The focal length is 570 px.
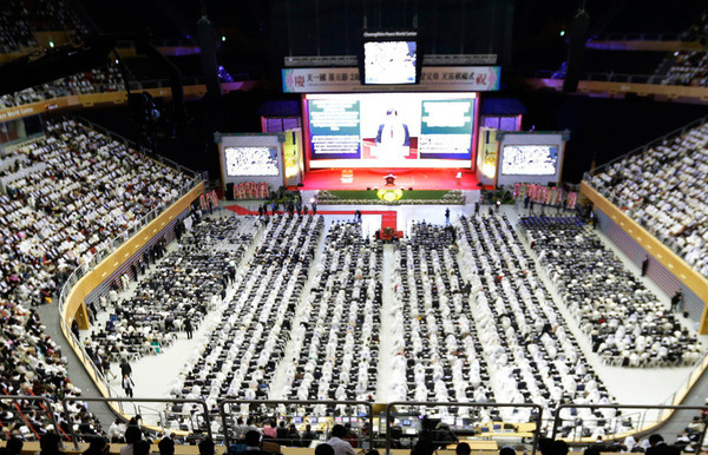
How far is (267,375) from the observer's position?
54.8 ft

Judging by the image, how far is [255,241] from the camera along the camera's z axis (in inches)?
1158

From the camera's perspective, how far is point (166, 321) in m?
20.2

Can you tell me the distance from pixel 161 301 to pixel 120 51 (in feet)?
72.8

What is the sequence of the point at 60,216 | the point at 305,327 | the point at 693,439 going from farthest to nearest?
the point at 60,216 > the point at 305,327 > the point at 693,439

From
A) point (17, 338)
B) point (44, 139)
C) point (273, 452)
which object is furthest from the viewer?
point (44, 139)

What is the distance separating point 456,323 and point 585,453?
1399 cm

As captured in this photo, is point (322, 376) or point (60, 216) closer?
point (322, 376)

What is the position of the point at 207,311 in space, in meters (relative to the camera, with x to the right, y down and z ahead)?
(-5.53, 3.24, 21.62)

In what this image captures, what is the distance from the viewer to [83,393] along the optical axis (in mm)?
14921

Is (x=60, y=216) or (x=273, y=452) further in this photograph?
(x=60, y=216)

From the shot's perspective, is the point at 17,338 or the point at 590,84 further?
the point at 590,84

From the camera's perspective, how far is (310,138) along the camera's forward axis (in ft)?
126

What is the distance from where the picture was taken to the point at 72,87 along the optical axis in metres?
32.3

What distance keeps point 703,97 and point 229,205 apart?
2694 centimetres

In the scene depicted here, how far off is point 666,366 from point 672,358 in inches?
11.4

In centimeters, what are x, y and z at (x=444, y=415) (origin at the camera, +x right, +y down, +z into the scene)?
(233, 486, 1410)

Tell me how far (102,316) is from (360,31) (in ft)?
75.4

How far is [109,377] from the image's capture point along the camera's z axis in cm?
1767

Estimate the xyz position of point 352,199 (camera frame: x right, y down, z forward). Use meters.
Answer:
(-0.06, -1.60, 35.13)

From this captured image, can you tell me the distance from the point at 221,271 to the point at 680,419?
1837cm

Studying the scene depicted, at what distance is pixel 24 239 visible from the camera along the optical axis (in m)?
22.0

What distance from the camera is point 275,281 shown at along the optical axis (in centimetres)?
2409
